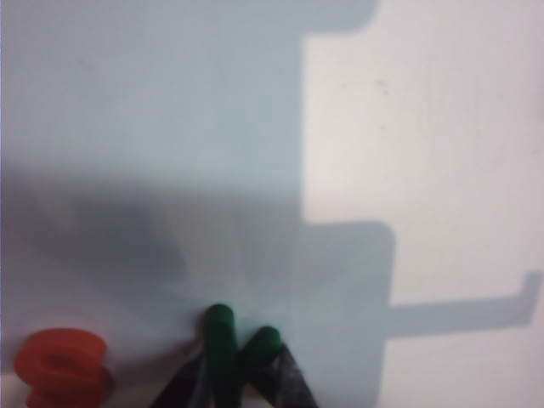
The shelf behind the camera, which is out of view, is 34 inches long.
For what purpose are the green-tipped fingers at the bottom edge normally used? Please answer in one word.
Grasping
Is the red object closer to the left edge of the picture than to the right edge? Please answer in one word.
Yes
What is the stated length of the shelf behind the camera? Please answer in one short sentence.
The shelf is 34 inches long.
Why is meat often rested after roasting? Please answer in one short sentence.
Resting helps the meat retain its juices when it is carved.
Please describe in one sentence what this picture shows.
The picture shows a blurry close-up of a pale surface crossed by grey shadows, with a rounded red object at the lower left and dark green gripper tips at the bottom.
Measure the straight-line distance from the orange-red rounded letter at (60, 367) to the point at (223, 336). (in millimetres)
The vector from the orange-red rounded letter at (60, 367) to the point at (223, 336) has a length of 37 mm.
